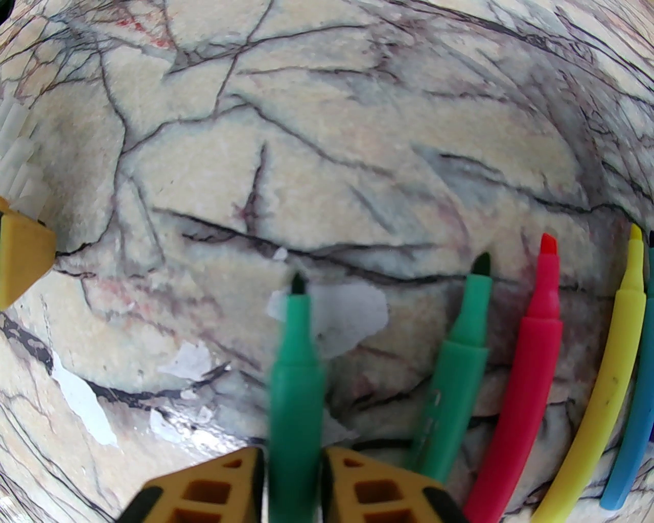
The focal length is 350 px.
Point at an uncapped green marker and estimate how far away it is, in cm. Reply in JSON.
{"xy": [296, 358], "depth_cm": 8.8}
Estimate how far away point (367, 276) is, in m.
0.101
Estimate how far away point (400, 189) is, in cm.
10.1
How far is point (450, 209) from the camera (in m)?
0.097
